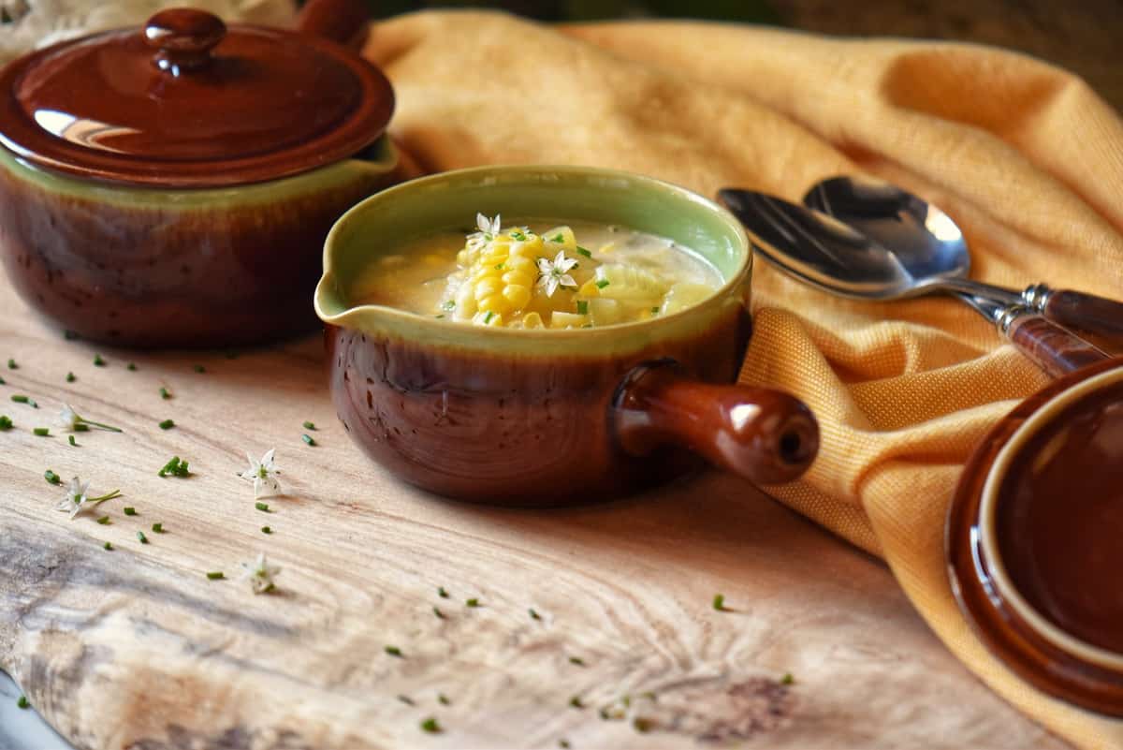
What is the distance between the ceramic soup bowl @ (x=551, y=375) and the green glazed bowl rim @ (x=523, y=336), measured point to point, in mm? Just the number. 14
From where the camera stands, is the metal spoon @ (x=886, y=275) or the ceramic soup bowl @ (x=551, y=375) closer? ceramic soup bowl
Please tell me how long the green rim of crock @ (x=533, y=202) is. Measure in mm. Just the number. 136
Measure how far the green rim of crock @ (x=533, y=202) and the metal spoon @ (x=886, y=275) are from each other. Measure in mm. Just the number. 129
